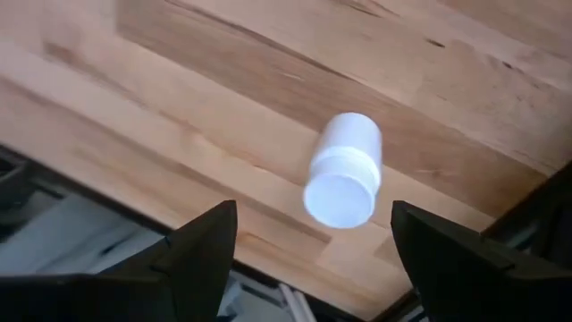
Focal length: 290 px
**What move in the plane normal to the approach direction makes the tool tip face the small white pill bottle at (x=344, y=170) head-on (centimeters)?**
right by 1.5, up by 0.4

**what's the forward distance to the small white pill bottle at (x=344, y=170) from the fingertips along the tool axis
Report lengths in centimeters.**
3.1

